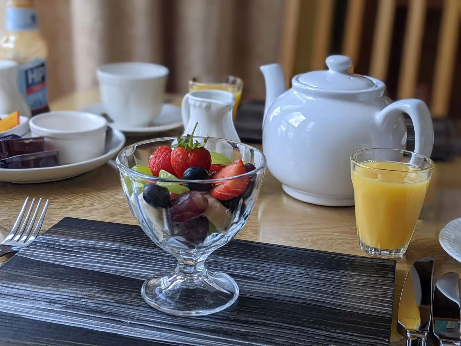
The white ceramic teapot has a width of 6.6 inches.
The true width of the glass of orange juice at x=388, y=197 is 2.5 inches.
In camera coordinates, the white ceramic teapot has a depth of 31.0 inches.
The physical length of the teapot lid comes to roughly 2.9 inches.
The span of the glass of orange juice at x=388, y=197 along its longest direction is 3.9 inches.
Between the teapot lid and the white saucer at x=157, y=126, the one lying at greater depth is the white saucer.
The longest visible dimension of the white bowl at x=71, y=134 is 3.4 inches.
